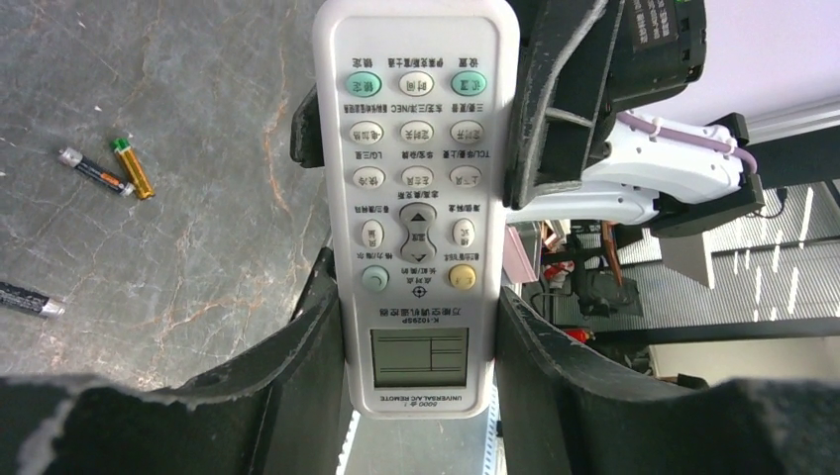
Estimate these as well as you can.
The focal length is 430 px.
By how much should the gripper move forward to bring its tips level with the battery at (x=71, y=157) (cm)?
12.4 centimetres
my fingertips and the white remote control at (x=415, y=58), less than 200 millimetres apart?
yes
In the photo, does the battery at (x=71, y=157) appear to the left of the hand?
yes
